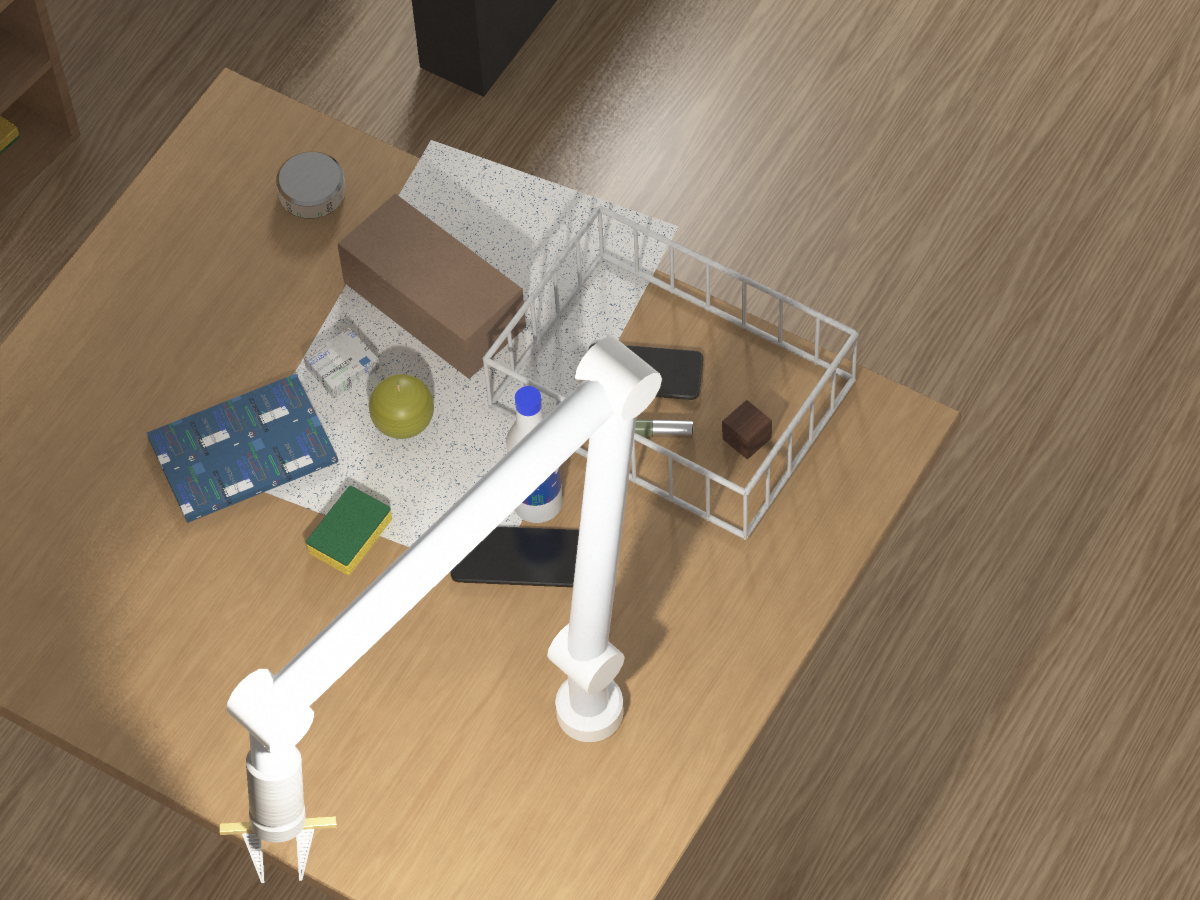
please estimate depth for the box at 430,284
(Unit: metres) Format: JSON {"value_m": 4.11}
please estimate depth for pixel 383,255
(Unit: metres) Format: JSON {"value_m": 4.13}
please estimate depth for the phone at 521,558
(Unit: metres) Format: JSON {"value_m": 3.99}
